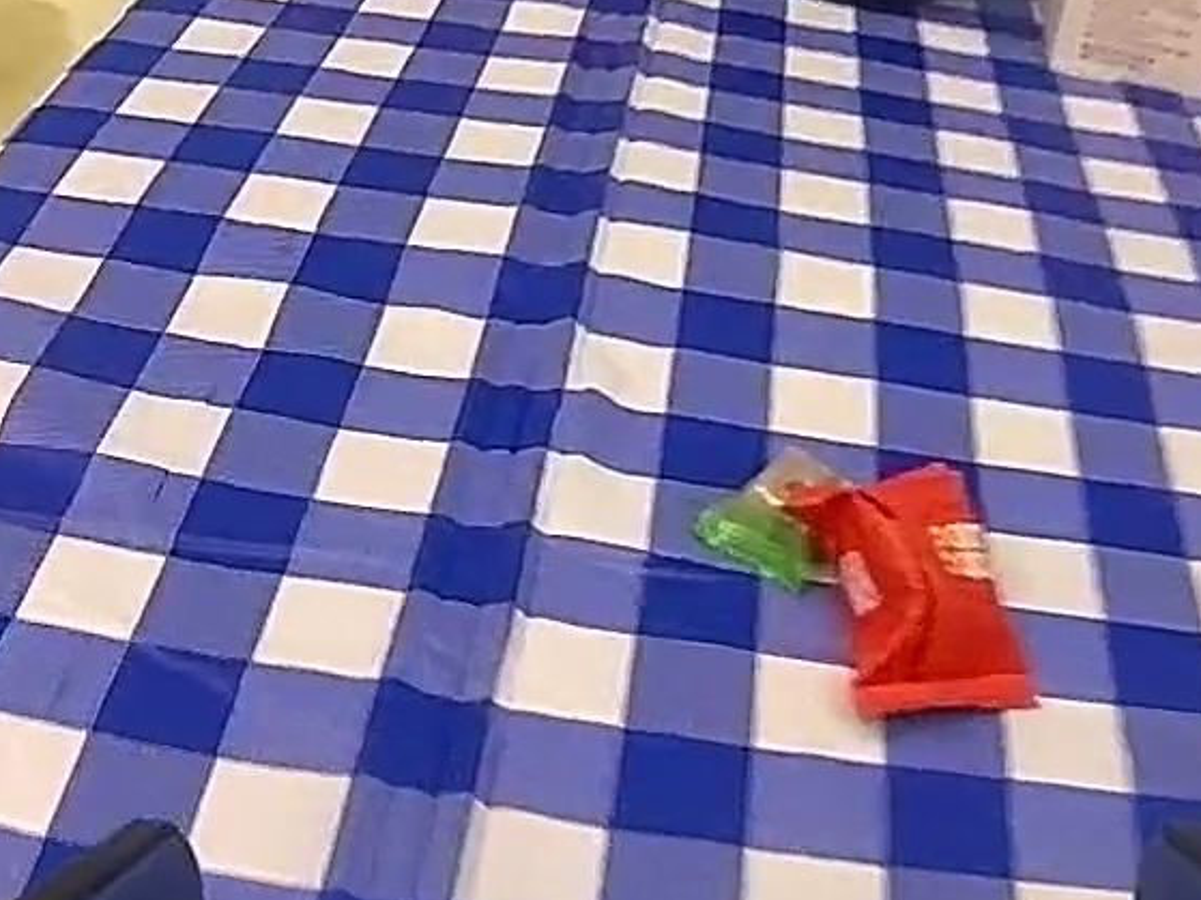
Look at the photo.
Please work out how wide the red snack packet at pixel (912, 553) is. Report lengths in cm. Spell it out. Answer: three centimetres
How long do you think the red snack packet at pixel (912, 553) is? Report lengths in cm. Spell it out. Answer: five centimetres
